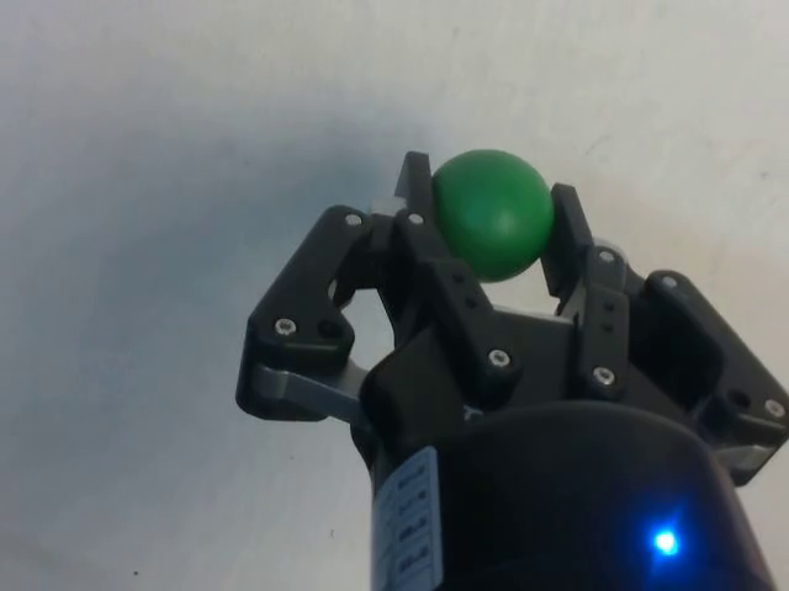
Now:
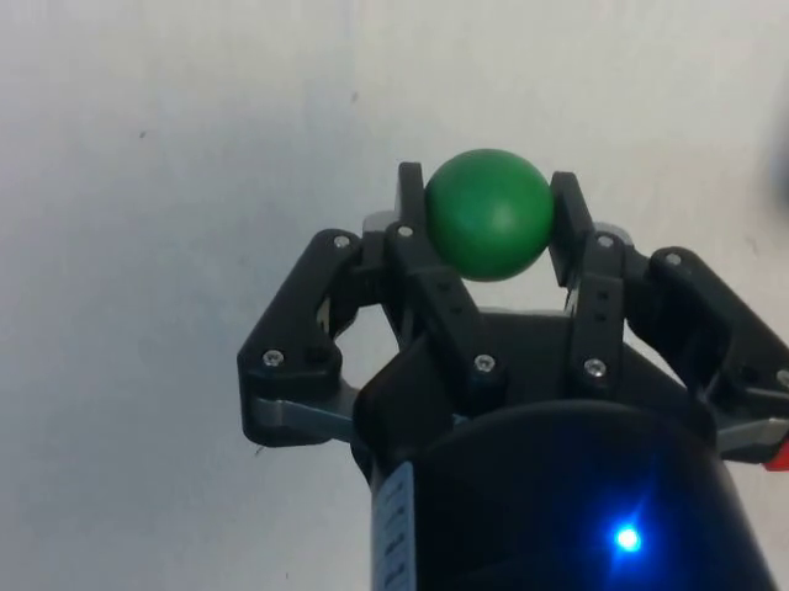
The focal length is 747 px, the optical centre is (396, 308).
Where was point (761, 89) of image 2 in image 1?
out of view
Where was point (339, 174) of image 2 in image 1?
[588, 41]
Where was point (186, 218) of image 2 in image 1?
[370, 59]
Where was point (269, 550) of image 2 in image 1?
[322, 498]
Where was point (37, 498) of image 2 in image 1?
[58, 389]
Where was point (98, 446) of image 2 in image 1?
[156, 338]
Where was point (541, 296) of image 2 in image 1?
[760, 256]
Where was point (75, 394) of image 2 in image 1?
[148, 267]
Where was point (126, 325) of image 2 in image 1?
[243, 189]
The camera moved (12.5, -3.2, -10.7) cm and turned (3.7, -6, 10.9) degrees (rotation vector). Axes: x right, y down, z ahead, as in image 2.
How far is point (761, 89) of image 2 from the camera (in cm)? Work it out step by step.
Same point in image 1: out of view, so can't triangulate
Estimated depth: about 41.1 cm
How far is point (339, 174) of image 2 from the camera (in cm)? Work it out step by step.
Same point in image 1: (588, 41)
Lens distortion: small
Without the rotation = (588, 41) rotated by (-3.7, 6, -10.9) degrees = (618, 48)
Parallax in x = 618 - 339 = 279 px
Pixels from centre = 618 - 396 = 222 px
Depth = (focal length * move right - pixels from centre * move ahead) / parallax = (747 * 12.5 - 222 * (-10.7)) / 279 = (9337.5 - (-2375.4)) / 279 = 11712.9 / 279 = 42.0 cm
